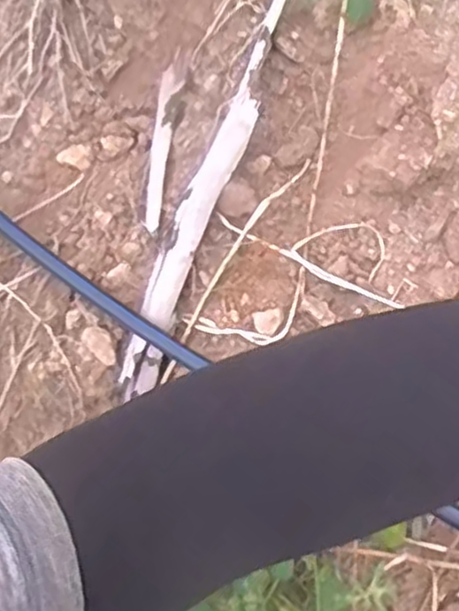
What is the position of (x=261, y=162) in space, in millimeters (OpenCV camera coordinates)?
(50, -213, 1024)

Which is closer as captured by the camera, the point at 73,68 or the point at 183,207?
the point at 183,207

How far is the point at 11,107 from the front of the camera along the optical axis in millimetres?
1181

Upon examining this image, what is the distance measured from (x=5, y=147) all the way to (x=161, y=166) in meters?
0.30

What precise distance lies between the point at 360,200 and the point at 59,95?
1.723 feet

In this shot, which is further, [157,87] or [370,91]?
[157,87]

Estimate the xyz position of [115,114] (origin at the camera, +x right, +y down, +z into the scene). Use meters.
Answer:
(-0.179, -0.306, 1.130)

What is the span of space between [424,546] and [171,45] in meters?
0.84

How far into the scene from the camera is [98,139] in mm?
1133

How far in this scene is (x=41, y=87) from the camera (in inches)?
45.40

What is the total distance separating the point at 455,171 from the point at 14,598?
2.834 ft

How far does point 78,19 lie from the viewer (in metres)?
1.12

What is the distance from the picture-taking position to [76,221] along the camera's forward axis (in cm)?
111.8

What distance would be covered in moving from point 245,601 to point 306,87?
0.71 metres

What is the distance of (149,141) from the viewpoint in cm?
110.3

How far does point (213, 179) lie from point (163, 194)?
0.12 m

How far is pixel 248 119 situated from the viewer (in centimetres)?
96.1

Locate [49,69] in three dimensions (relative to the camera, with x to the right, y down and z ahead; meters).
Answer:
(-0.285, -0.379, 1.145)

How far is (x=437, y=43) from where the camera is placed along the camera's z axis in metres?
0.99

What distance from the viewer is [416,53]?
990mm

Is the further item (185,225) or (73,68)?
(73,68)
